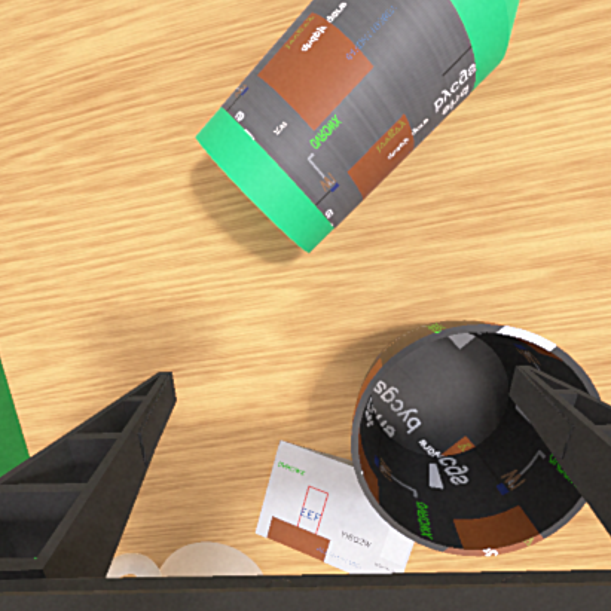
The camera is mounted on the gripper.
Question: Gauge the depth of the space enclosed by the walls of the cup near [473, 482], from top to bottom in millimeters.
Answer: 61

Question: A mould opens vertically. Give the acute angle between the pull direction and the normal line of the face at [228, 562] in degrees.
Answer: 87

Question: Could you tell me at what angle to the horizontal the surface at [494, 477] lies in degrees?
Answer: 80

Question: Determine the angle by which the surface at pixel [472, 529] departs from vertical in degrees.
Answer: 5

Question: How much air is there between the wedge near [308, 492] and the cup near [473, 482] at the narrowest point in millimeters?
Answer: 12

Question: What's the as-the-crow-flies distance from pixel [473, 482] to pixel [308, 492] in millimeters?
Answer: 87

